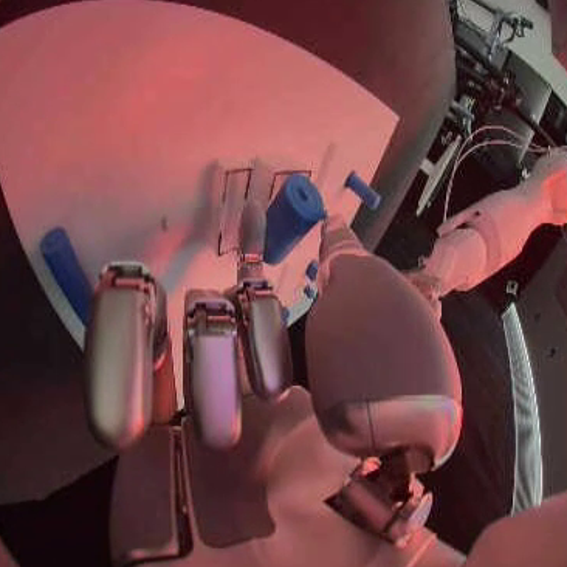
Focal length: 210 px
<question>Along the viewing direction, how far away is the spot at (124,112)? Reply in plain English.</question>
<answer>The z-distance from the camera to the spot at (124,112) is 66 mm.</answer>
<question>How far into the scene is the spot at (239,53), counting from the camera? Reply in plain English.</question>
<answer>The depth at the spot at (239,53) is 84 mm.</answer>
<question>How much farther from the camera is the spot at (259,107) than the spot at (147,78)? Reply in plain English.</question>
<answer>From the viewpoint, the spot at (259,107) is farther than the spot at (147,78) by approximately 50 mm.</answer>
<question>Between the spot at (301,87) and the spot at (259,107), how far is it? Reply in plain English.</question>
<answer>The actual distance between the spot at (259,107) and the spot at (301,87) is close to 38 mm.</answer>
